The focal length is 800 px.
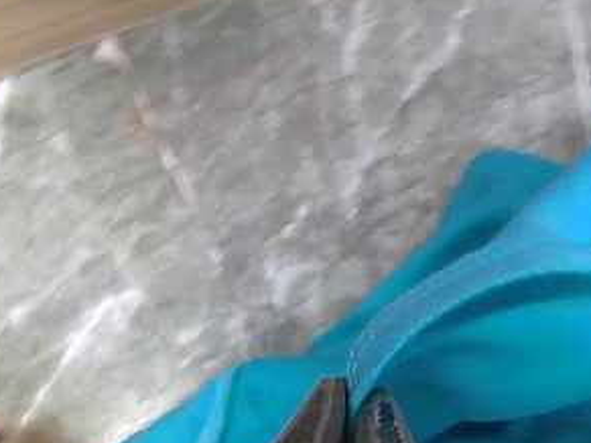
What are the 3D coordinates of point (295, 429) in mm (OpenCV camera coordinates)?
(0, 30, 115)

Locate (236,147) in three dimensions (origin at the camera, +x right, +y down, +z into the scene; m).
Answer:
(-0.024, -0.031, 0.354)

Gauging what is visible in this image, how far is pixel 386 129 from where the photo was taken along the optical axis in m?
0.36

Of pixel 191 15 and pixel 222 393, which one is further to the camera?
pixel 191 15

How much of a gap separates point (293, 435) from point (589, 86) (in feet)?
0.98

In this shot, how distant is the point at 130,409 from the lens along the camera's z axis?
12.56 inches

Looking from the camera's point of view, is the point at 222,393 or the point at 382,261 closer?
the point at 222,393

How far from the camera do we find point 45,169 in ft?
1.15

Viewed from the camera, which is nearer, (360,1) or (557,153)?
(557,153)

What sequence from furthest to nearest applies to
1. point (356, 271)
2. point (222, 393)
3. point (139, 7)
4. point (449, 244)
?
point (139, 7) > point (356, 271) > point (449, 244) > point (222, 393)

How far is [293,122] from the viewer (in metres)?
0.36

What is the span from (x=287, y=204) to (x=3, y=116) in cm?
12.6

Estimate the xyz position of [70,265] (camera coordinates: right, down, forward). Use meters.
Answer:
(-0.091, 0.019, 0.339)

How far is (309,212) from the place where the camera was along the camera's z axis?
1.129 feet

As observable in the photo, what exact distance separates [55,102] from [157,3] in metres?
0.06

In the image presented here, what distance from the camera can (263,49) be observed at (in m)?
0.37

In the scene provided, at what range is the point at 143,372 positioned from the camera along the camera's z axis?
324 mm

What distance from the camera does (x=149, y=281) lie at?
33.6 cm

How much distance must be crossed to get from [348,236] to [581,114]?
0.402 feet

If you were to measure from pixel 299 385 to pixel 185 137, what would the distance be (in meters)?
0.14

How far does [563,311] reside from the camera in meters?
0.22

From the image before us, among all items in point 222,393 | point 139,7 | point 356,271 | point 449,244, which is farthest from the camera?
point 139,7

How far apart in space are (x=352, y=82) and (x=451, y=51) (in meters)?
0.05
